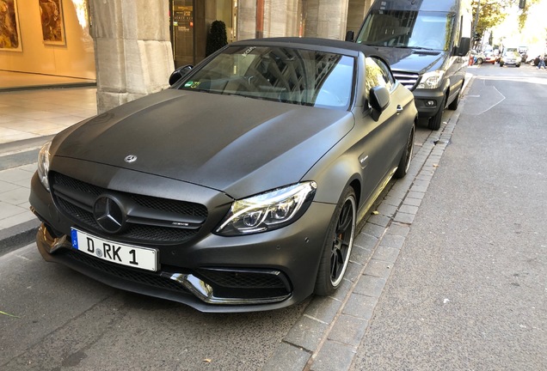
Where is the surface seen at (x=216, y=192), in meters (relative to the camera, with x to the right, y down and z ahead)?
(-0.30, 0.04, 2.38)

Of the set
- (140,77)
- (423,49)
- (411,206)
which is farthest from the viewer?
(423,49)

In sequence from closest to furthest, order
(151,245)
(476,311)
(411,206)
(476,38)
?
(151,245)
(476,311)
(411,206)
(476,38)

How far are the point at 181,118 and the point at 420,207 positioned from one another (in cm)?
304

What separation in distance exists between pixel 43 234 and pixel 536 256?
396cm

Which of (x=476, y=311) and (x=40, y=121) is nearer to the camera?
(x=476, y=311)

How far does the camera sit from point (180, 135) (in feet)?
9.47

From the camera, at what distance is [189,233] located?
2408 mm

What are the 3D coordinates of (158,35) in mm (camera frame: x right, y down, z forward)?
(-1931, -2525, 7609)

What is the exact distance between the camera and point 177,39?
1598cm

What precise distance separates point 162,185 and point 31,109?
7.69m

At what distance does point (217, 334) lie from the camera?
2.68m

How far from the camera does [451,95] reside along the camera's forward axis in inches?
412

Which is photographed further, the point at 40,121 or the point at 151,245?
the point at 40,121

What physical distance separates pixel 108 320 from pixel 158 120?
135 centimetres

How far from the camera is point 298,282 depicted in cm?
258

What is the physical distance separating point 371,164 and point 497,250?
1.49 metres

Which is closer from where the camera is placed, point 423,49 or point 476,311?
point 476,311

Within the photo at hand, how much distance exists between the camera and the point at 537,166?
6867 mm

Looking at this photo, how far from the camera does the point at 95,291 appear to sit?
3.03 m

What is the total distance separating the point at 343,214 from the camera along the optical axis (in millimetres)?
3092

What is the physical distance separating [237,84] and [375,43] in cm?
625

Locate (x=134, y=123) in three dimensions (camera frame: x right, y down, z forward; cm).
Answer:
(-96, -43, 312)
